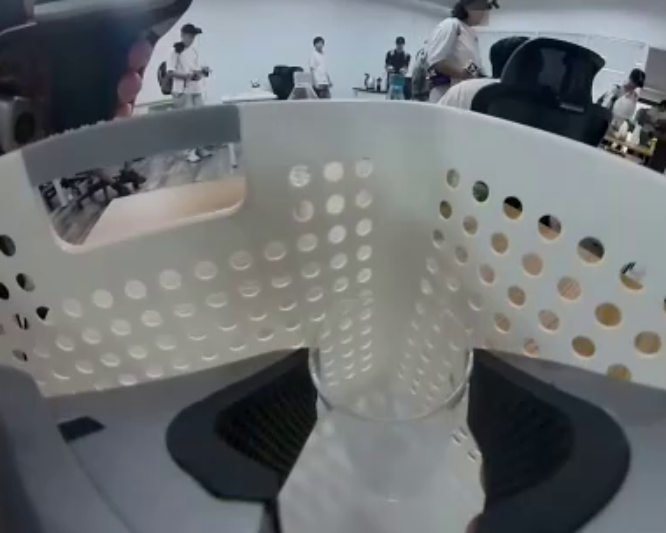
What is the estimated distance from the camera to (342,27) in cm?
429.8

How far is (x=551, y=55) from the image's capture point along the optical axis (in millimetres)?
396

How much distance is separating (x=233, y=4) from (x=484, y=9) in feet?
17.022

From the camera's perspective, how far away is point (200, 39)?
3997 mm

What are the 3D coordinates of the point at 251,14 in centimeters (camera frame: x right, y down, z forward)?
(-187.4, -473.1, 390.2)

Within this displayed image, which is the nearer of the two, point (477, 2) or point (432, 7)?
point (477, 2)

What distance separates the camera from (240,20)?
3.927m

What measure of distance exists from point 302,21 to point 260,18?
0.847 metres

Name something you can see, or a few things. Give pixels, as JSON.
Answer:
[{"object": "perforated basket wall", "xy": [612, 286]}, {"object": "clear glass cup", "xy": [379, 504]}]

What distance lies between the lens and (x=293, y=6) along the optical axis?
3.914m

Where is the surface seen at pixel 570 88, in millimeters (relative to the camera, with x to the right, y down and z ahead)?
(614, -465, 430)

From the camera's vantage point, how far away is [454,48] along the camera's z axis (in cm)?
118.4

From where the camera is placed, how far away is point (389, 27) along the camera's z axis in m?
4.378

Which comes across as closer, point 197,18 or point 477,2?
point 477,2

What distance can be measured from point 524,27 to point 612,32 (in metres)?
1.799

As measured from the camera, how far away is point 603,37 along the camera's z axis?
1861 millimetres

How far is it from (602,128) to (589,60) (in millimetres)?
248
